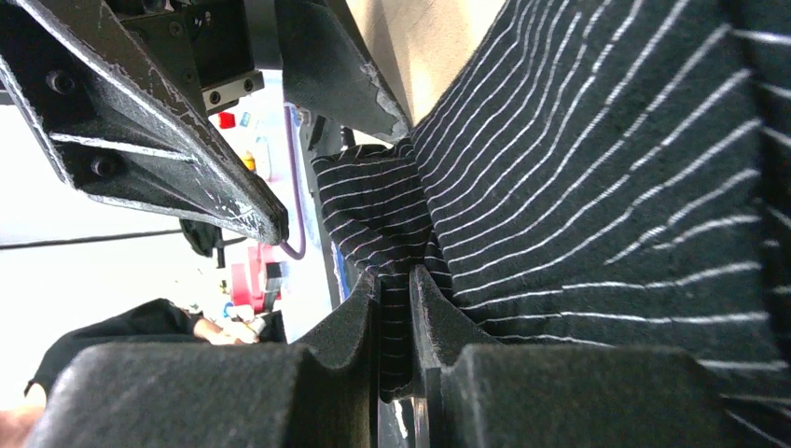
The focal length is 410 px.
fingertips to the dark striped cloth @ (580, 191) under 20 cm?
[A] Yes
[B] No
[A] Yes
